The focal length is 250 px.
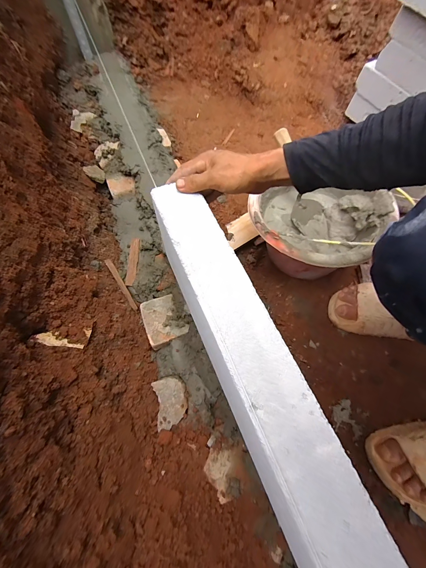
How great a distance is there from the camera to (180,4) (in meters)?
0.85

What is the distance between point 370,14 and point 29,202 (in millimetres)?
1392

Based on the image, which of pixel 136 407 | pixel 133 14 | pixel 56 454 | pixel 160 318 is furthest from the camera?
pixel 133 14

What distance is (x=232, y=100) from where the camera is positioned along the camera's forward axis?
912 millimetres

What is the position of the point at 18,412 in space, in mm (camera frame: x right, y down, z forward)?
(-235, 155, 307)

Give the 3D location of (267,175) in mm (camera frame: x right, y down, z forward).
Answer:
(76, -152, 357)

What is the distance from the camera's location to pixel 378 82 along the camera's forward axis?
80.6 cm

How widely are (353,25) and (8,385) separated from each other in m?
1.53

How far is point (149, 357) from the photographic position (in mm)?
548

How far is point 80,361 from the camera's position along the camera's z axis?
1.407 ft

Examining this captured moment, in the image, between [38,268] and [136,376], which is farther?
[136,376]

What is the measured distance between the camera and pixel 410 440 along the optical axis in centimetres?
45.5

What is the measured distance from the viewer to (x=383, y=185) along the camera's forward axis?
34.1 centimetres

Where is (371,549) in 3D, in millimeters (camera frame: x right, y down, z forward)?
(137, 229, 220)

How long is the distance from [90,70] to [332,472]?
1294 mm

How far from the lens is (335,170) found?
33.7cm

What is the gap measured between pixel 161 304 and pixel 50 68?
0.87 m

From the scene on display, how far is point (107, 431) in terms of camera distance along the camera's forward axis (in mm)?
409

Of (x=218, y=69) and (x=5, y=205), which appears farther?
(x=218, y=69)

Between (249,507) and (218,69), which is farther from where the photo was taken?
(218,69)

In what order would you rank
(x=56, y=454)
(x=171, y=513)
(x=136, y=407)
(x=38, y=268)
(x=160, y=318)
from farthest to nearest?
1. (x=160, y=318)
2. (x=136, y=407)
3. (x=38, y=268)
4. (x=171, y=513)
5. (x=56, y=454)

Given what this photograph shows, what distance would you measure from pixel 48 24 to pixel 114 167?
549 mm

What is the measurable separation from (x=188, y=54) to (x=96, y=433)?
3.858 ft
